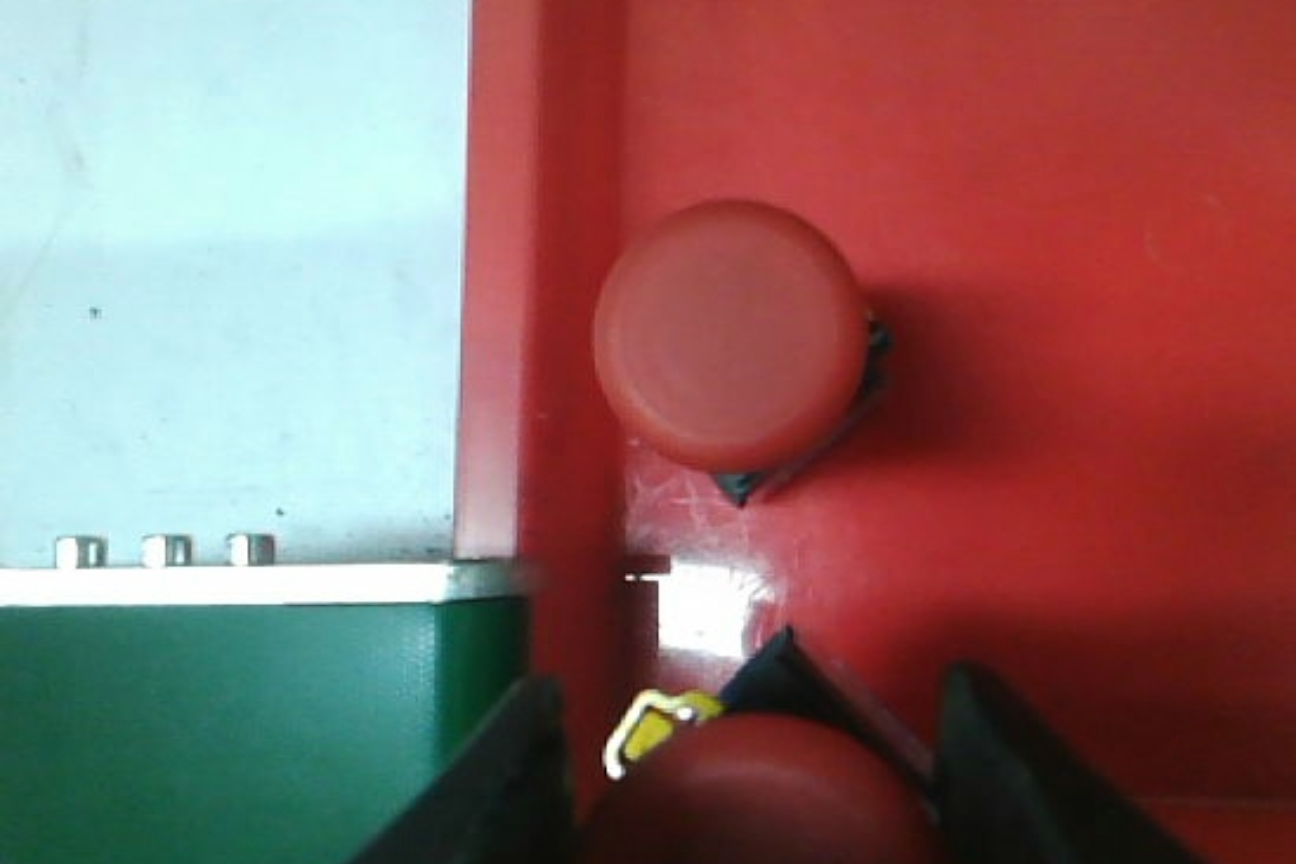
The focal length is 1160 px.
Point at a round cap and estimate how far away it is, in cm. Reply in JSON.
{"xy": [732, 331], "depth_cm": 16.5}
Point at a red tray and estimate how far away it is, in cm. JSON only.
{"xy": [1157, 178], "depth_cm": 23.5}
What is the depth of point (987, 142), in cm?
24.0
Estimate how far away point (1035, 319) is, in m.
0.235
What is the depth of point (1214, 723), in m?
0.218
